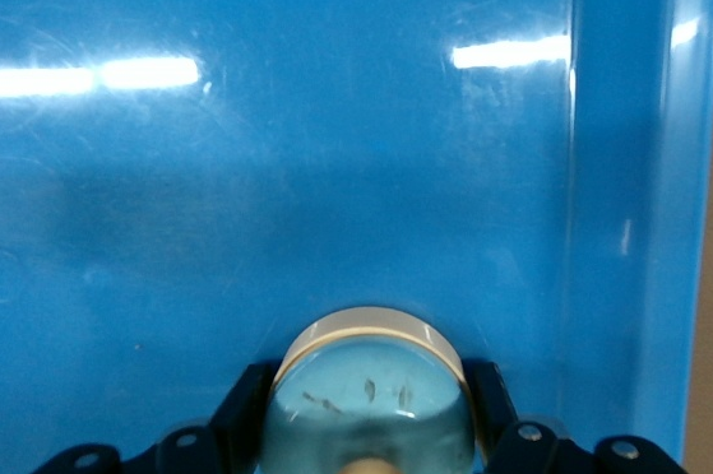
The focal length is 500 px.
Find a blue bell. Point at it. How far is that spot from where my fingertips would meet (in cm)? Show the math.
Where the fingertips would meet: at (371, 382), depth ≈ 16.4 cm
Blue bell: at (369, 404), depth ≈ 12.2 cm
Ahead = object depth − fingertip depth = 12.2 − 16.4 = -4.2 cm
Right of the fingertips ≈ 0.2 cm
Down from the fingertips ≈ -1.0 cm
Straight-line distance = √(ahead² + right² + down²) = √((-4.2)² + 0.2² + (-1.0)²) = 4.3 cm
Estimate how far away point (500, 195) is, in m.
0.14
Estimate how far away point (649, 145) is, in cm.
11.8
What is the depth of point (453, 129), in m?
0.14
